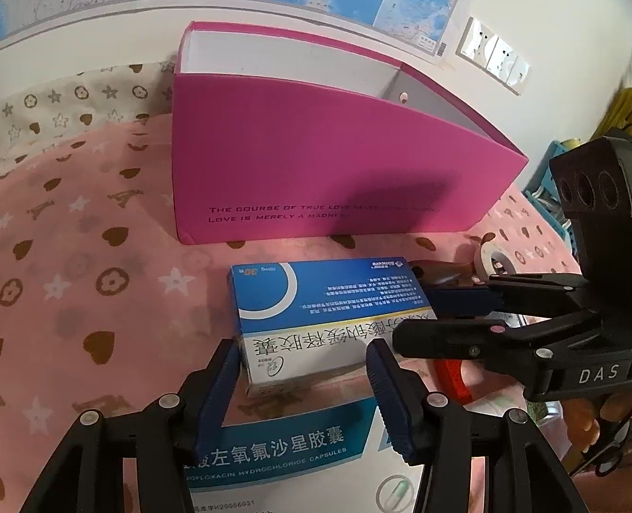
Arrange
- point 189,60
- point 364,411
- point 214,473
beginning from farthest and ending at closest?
point 189,60 > point 364,411 > point 214,473

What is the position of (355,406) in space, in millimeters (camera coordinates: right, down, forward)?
(17, 62, 108)

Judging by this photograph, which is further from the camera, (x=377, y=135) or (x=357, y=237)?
(x=357, y=237)

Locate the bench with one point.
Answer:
(46, 269)

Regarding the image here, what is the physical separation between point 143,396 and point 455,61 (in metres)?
0.584

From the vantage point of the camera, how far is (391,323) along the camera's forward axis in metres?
0.134

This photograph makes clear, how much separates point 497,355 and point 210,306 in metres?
0.131

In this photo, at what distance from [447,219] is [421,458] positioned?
21.4cm

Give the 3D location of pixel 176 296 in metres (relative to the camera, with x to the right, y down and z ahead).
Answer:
(-0.073, 0.021, 0.137)

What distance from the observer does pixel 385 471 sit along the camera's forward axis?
0.091m

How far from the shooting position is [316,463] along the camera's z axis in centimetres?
8.8

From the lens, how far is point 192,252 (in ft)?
0.521

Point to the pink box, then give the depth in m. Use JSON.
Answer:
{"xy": [326, 162], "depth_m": 0.147}

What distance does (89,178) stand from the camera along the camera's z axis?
17.4 cm

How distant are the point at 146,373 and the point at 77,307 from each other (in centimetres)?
5.6

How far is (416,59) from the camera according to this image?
14.21 inches

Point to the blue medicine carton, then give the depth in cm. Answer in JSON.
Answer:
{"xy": [326, 316], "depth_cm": 12.8}

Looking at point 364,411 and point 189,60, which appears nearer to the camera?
point 364,411

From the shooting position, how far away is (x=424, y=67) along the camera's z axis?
37.6 cm

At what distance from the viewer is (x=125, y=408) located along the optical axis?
0.298 feet
